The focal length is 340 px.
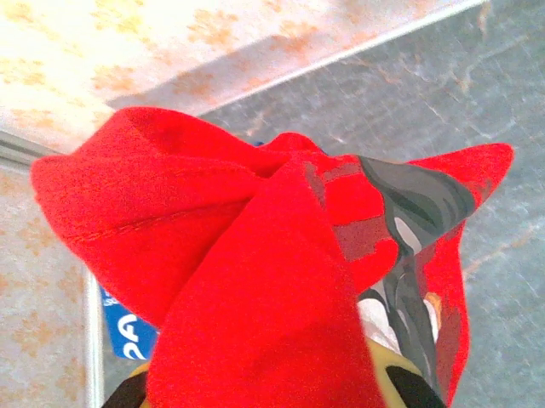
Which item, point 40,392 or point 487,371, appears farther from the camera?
point 40,392

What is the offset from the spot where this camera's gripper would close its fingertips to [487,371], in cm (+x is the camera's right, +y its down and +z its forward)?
(18.8, 11.0, 19.3)

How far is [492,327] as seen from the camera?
29.1 centimetres

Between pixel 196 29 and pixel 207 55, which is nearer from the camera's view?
pixel 196 29

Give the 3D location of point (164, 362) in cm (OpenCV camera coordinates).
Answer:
(-2.0, 3.1, 6.5)

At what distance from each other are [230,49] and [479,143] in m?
0.29

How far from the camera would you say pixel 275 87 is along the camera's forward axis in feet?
1.41

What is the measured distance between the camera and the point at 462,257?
311 millimetres

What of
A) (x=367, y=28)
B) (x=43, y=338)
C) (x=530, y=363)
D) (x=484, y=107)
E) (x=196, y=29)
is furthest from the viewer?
(x=43, y=338)

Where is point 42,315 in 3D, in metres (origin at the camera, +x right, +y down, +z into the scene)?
(-0.325, 0.160, 0.477)

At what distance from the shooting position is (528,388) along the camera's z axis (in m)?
0.27

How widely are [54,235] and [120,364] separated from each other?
23.3 cm

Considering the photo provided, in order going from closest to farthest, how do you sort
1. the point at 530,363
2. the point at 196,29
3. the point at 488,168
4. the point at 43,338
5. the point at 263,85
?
1. the point at 488,168
2. the point at 530,363
3. the point at 196,29
4. the point at 263,85
5. the point at 43,338

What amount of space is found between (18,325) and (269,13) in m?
0.51

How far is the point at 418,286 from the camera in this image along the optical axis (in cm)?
18.2

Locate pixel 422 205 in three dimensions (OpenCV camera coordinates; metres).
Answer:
(0.066, 0.000, 0.143)

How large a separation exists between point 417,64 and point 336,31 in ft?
0.33

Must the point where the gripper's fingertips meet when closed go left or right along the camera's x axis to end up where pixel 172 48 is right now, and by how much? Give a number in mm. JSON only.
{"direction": "left", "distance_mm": 110}

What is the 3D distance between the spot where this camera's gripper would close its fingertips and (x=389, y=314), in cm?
8.9

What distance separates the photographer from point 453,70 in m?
0.35

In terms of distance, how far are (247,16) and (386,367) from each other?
1.219ft

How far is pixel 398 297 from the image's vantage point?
0.546 ft

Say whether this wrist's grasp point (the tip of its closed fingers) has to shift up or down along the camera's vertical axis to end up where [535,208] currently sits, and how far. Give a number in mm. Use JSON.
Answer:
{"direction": "up", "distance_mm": 31}

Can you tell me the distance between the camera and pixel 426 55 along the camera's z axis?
362 millimetres

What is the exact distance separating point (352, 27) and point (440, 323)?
13.13 inches

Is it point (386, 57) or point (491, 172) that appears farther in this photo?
point (386, 57)

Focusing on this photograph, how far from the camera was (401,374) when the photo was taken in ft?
0.20
